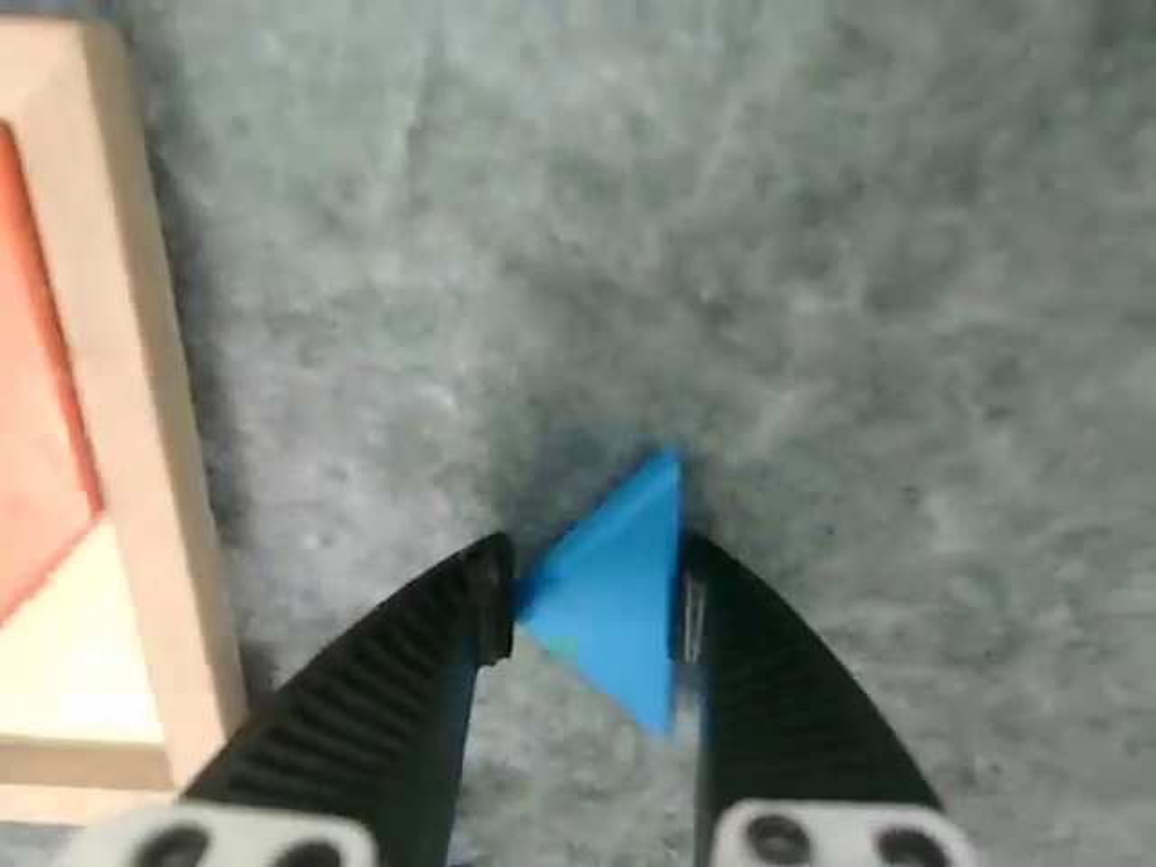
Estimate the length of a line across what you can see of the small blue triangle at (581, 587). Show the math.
Actual size ≈ 2.3 cm
Endpoints: (517, 584), (679, 592)
Apparent size = sqrt((679 - 517)^2 + (592 - 584)^2) = 162 px
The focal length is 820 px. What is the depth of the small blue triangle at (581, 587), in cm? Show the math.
Distance from the camera = focal length * actual size / apparent size = 820 * 2.3 / 162 = 11.6 cm
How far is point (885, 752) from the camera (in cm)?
8.4
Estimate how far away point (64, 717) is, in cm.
13.4
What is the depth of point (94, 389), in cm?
10.0
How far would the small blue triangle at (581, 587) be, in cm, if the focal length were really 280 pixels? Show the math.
Distance from the camera = focal length * actual size / apparent size = 280 * 2.3 / 162 = 4.0 cm
